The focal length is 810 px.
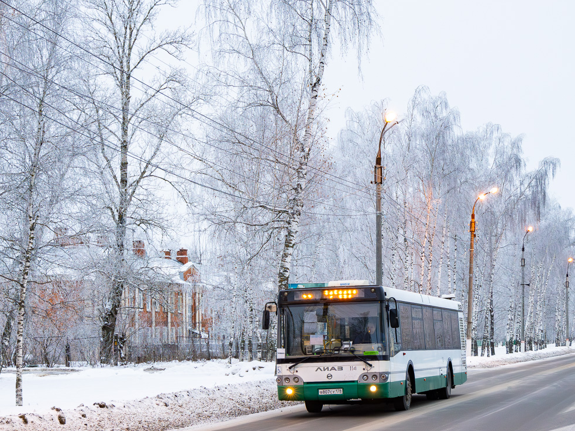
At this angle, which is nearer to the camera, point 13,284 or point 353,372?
point 353,372

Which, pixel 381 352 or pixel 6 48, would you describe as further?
pixel 6 48

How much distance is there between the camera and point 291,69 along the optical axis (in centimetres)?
3391

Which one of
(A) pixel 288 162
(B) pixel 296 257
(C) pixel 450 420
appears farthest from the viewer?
(B) pixel 296 257

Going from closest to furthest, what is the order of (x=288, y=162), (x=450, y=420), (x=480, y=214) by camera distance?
(x=450, y=420) < (x=288, y=162) < (x=480, y=214)

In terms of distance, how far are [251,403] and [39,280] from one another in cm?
923

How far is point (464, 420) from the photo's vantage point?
15740 millimetres

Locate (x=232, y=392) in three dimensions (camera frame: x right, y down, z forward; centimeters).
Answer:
(-140, 454, 2093)

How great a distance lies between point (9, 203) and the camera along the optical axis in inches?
913

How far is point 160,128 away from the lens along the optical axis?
3256 centimetres

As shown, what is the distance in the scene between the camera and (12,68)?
2433 cm

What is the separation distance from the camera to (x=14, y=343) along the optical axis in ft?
111

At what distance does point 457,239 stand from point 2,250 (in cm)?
3949

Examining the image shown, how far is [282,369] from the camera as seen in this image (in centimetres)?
1788

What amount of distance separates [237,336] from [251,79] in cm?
2015

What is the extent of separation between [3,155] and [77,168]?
3021 mm

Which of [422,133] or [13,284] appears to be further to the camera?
[422,133]

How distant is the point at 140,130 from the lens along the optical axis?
32751mm

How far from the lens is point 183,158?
116 ft

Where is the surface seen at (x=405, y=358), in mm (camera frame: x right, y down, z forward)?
(2744, 3331, 18707)

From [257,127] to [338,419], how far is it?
22.2 m

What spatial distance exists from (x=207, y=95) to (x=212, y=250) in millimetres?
16968

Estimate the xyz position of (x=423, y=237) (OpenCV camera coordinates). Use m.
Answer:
(8.45, 1.35, 49.76)
